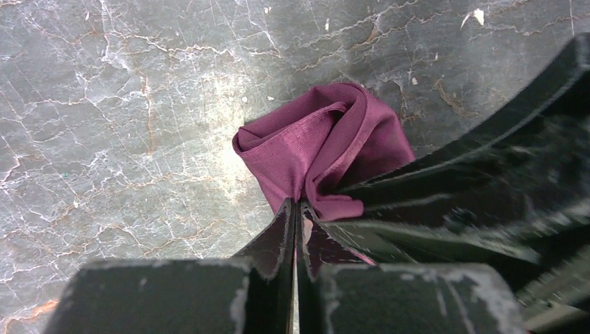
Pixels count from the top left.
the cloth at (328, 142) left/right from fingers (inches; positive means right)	+0.6
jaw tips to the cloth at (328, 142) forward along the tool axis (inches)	0.6
